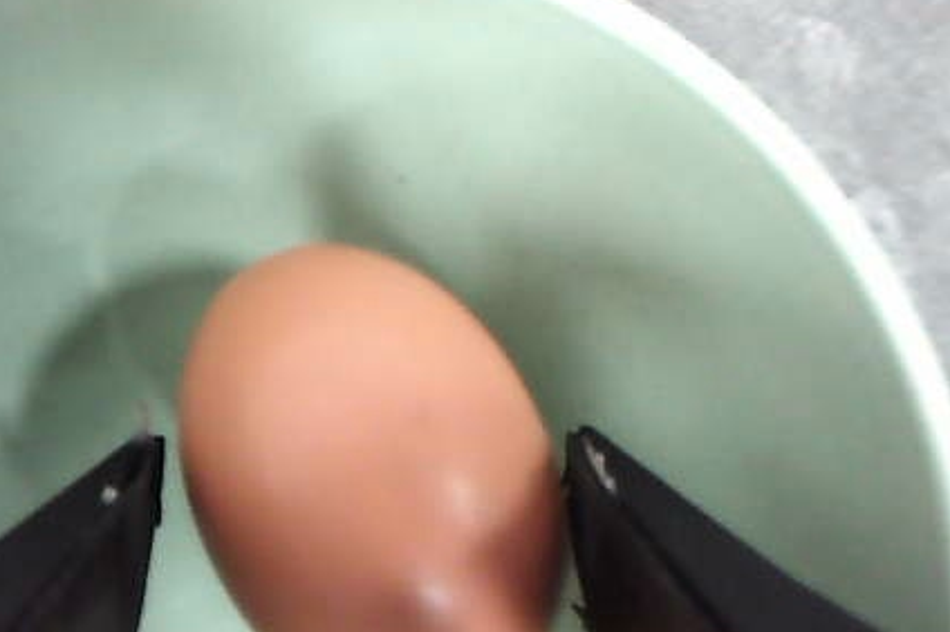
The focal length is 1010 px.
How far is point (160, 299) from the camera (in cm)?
14.5
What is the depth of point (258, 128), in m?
0.128
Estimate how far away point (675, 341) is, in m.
0.126
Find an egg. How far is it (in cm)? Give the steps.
Pixel: (368, 456)
Endpoints: (215, 565), (534, 406)
Size in pixels = sqrt((534 - 215)^2 + (565 - 406)^2) = 356 px
True size ≈ 4.0 cm
Depth = focal length * true size / size in pixels = 1010 * 4.0 / 356 = 11.3 cm
